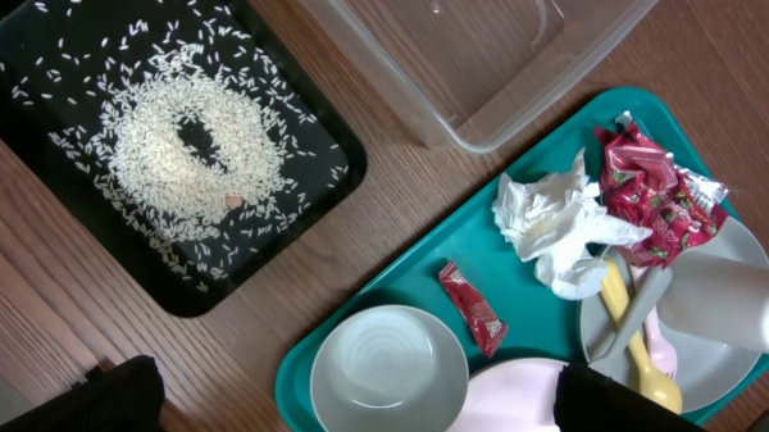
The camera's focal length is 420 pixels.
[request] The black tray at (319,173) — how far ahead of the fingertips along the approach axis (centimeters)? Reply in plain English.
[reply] The along-axis distance from the fingertips to the black tray at (319,173) works out to 25.2cm.
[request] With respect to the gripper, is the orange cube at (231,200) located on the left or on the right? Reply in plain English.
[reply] The orange cube at (231,200) is positioned to the gripper's left.
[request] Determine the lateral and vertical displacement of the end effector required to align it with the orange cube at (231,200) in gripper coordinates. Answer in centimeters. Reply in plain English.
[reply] Aligning the claw with the orange cube at (231,200) in the gripper frame takes 10.1cm to the left and 5.0cm down.
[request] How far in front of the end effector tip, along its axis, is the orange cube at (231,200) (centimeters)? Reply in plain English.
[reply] The axial distance from the jaws to the orange cube at (231,200) is 23.5cm.
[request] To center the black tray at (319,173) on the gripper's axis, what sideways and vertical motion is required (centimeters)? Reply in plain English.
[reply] The alignment correction needed for the black tray at (319,173) in the gripper frame is 3.2cm to the left and 3.4cm down.
